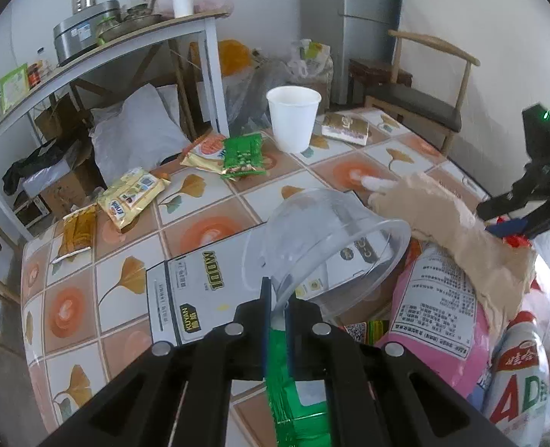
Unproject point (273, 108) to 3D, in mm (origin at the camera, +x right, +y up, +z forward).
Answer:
(-3, 150, 279)

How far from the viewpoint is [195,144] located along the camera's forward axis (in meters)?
0.315

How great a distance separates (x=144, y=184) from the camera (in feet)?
0.877

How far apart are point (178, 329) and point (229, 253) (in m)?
0.072

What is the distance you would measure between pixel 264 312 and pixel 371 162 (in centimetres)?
29.7

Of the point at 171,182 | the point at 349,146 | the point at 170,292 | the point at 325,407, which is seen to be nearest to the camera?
the point at 325,407

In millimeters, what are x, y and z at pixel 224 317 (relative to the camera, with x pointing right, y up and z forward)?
(-35, -65, 150)

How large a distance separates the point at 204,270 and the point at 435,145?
162.2 cm

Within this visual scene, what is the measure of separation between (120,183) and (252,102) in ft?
3.245

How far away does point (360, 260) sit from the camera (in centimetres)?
16.4

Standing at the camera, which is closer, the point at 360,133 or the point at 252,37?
the point at 360,133

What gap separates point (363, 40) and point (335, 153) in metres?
1.611

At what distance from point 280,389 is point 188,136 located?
4.700 feet

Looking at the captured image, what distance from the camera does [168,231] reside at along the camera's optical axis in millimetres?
242

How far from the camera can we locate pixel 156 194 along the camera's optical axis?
27.2cm

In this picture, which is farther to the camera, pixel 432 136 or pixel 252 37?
pixel 252 37

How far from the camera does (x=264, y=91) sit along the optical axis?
3.516 ft

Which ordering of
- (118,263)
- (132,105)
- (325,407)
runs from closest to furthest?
(325,407) → (118,263) → (132,105)

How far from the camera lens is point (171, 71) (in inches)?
48.92

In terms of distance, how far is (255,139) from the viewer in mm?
295

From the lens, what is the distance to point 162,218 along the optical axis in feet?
0.838

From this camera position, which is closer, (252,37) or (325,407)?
(325,407)

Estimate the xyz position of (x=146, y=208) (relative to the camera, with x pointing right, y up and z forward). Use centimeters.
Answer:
(-16.6, 2.0, 27.0)
